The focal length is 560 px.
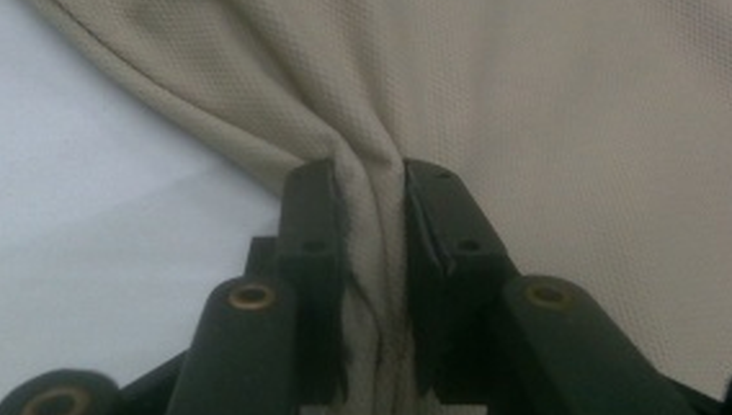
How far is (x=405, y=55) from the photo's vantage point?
106 millimetres

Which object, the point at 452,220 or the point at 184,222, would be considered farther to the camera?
the point at 184,222

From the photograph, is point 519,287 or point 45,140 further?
point 45,140

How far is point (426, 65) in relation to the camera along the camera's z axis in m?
0.11

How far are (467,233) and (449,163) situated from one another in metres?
0.03

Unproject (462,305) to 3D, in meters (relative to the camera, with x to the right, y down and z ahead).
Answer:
(0.012, 0.013, 0.076)

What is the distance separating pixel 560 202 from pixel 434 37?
0.04 meters

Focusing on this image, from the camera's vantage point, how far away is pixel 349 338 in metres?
0.08

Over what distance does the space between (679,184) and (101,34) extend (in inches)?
4.44

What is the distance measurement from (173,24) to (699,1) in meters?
0.12

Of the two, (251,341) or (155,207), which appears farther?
(155,207)

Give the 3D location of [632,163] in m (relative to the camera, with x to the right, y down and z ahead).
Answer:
(0.053, -0.009, 0.116)

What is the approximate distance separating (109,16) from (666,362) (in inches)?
4.45

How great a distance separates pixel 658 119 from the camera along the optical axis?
122 millimetres

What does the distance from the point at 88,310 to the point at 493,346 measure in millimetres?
67

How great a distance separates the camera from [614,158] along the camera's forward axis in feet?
0.38

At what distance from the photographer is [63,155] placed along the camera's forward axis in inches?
4.03

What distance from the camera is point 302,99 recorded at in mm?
97

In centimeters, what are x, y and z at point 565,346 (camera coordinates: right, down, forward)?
(2.2, 1.5, 6.4)

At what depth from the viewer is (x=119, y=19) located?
0.301 feet

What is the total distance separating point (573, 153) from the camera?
0.11 m
